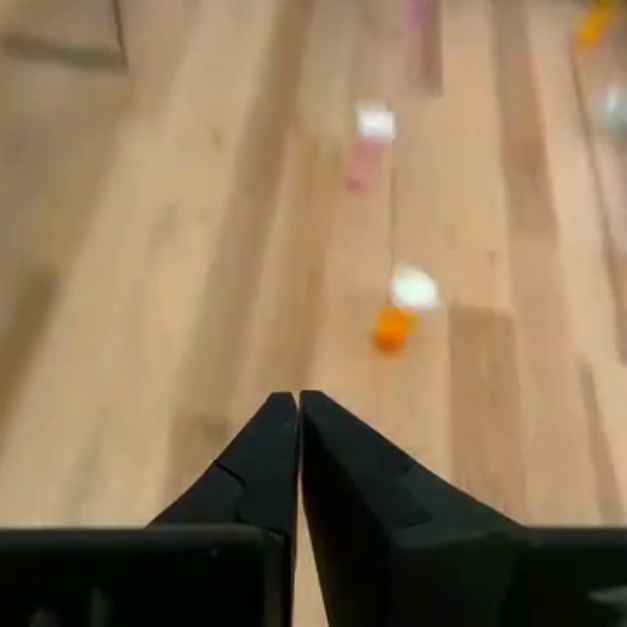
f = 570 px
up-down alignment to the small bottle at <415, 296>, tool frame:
4 centimetres down.
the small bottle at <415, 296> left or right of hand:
Right.
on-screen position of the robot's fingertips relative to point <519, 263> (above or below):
Below.
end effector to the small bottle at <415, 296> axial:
21 centimetres.
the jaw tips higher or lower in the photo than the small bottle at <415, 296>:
Lower.
